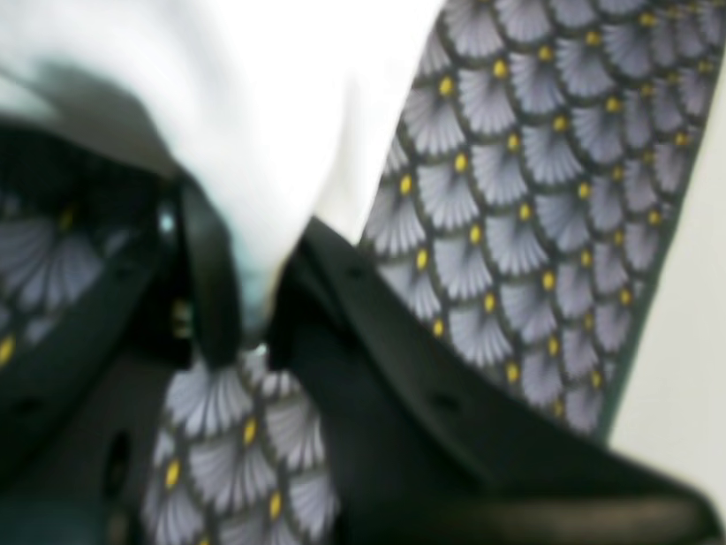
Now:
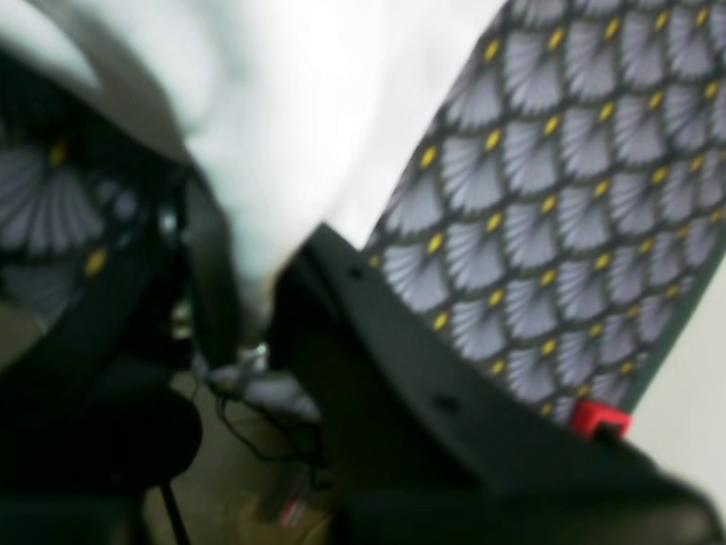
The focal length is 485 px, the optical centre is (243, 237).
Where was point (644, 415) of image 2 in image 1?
out of view
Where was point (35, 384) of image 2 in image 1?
on the gripper
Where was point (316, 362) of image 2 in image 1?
on the gripper
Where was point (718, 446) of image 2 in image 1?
out of view
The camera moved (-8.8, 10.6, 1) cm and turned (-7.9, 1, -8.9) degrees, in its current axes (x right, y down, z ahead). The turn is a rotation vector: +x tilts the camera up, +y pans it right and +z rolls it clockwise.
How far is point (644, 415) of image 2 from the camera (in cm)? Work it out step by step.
In image 1: out of view, so can't triangulate
Depth by eye ≈ 24.3 cm
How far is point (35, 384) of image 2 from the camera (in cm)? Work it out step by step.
In image 1: it moves with the camera, so can't triangulate
Depth by eye ≈ 6.1 cm
